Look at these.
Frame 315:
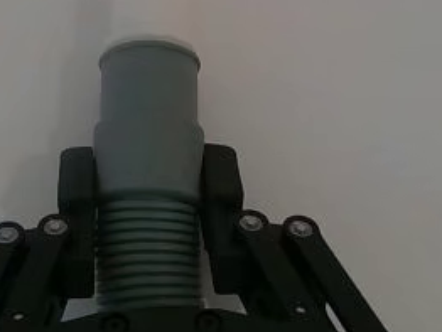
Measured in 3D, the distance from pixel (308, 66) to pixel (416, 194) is 4.6 centimetres.
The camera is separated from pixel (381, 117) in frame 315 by 19.8 centimetres.
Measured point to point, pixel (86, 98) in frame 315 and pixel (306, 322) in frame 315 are 9.8 centimetres apart.
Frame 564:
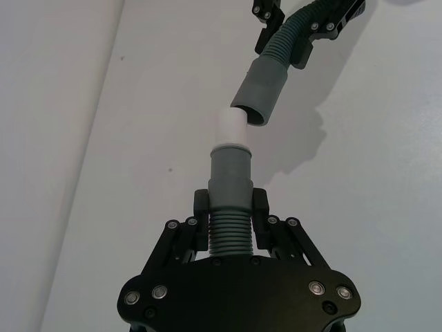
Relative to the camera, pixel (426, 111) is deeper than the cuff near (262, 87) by 8.5 centimetres.
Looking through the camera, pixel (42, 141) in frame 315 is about 18.8 centimetres away.
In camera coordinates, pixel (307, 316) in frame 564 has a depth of 8.8 centimetres.
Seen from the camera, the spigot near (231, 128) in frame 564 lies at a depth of 17.0 centimetres.
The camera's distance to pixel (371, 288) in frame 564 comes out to 23.9 centimetres.
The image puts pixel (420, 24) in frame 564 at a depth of 28.1 centimetres.
